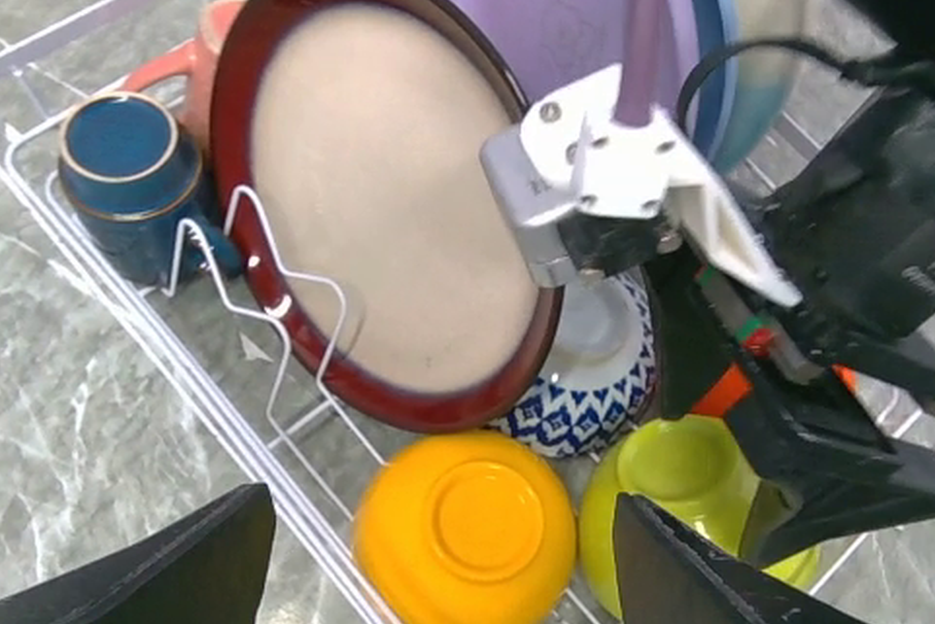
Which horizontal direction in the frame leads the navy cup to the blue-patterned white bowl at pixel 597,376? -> right
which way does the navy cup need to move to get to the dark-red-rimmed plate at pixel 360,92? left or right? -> right
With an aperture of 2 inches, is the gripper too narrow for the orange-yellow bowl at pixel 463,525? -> yes
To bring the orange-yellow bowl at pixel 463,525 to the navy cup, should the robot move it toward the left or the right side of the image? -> left
